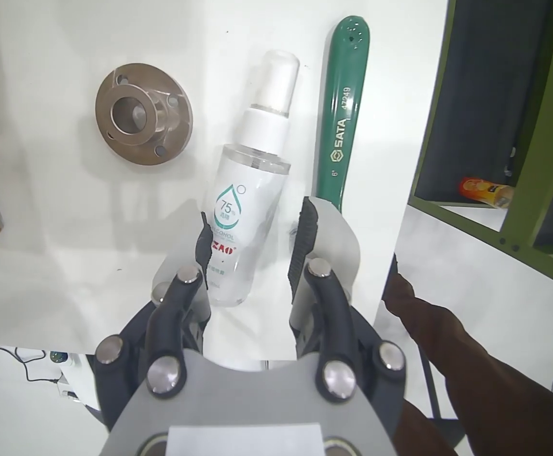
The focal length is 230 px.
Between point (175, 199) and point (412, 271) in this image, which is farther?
point (412, 271)

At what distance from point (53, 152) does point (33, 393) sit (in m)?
1.729

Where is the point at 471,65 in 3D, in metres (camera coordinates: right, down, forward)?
(0.513, -0.424, 0.581)

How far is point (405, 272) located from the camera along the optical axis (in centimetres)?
96.4

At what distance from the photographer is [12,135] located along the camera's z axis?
0.125m

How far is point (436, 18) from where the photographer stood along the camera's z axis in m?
0.123

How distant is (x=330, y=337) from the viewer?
0.223 feet

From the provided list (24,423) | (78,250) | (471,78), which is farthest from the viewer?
(24,423)

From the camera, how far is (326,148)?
0.458 feet

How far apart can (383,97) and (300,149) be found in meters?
0.058

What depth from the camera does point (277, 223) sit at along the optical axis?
165mm

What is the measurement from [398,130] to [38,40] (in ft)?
0.732

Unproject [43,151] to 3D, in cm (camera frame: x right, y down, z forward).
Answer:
(-15.3, -5.0, 13.2)

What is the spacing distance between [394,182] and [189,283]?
0.144m

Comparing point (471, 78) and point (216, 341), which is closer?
point (216, 341)

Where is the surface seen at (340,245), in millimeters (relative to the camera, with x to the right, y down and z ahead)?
(25, 7, 96)

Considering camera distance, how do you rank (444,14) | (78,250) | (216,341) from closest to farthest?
(444,14) < (78,250) < (216,341)

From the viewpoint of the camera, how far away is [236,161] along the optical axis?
102mm

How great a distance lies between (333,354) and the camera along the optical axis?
0.064m

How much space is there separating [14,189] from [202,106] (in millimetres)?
147

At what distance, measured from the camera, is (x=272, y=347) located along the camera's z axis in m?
0.213

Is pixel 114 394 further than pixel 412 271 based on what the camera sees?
No

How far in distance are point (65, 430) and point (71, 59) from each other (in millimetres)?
1994
